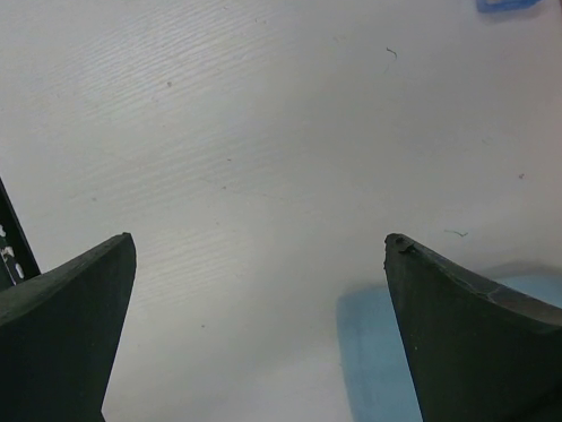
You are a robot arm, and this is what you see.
Where along the depth axis is pixel (485,178), counting from the camera? Reply in plain English.
Pixel (485,178) sits about 31.3 cm away.
Q: distance between pixel (101,329) and pixel (457,118)? Reply in plain English.
It's about 27.3 cm.
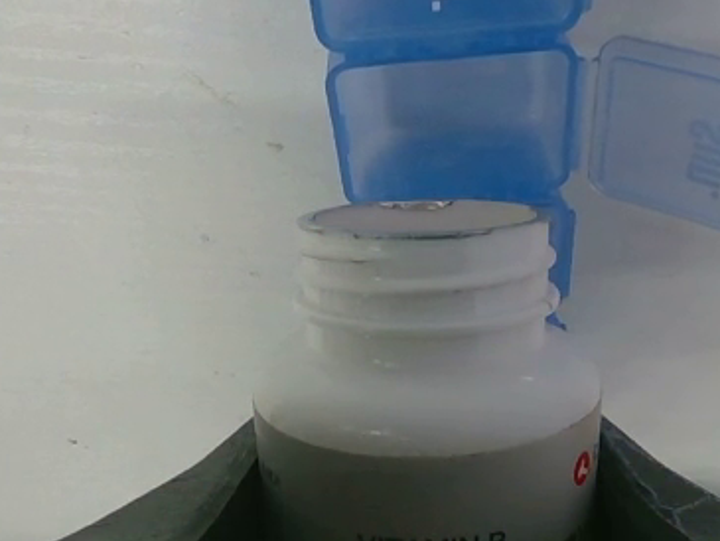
Where along the depth axis is pixel (123,107), counting from the camera? Reply in plain English.
Pixel (123,107) sits about 14.4 cm away.
Q: distance between pixel (281,184) and pixel (123,107)? Reply in plain English.
It's about 3.1 cm.
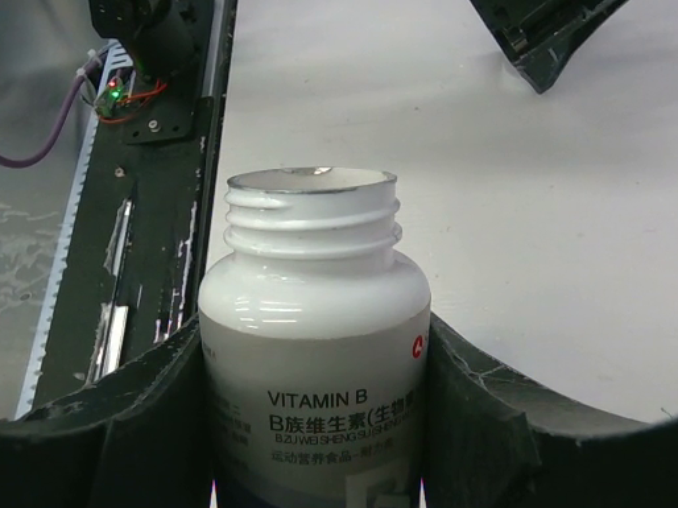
Where along the depth axis is pixel (516,503), counting from the camera? Reply in plain English.
Pixel (516,503) sits about 6.4 cm away.
Q: distance between pixel (516,503) and pixel (211,49)? Reply in plain English.
It's about 51.8 cm.
